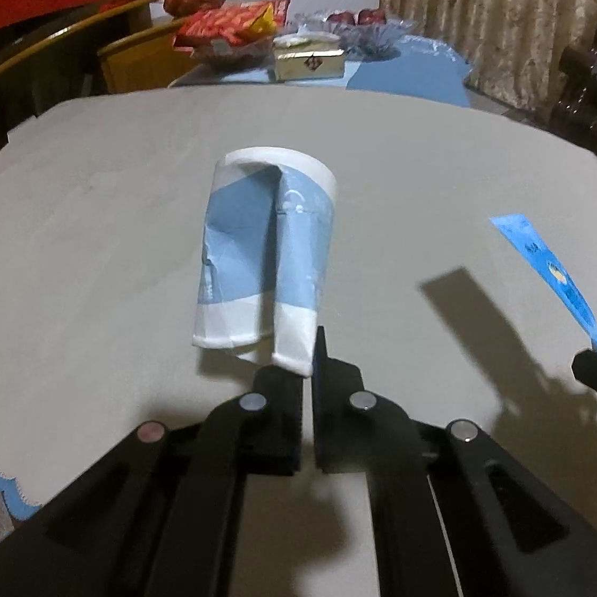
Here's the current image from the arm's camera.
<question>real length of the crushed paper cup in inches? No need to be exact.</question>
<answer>3 in</answer>
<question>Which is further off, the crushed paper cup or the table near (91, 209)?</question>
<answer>the table</answer>
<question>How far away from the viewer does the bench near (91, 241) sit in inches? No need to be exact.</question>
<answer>11 in</answer>
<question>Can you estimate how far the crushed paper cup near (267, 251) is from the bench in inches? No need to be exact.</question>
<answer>10 in</answer>
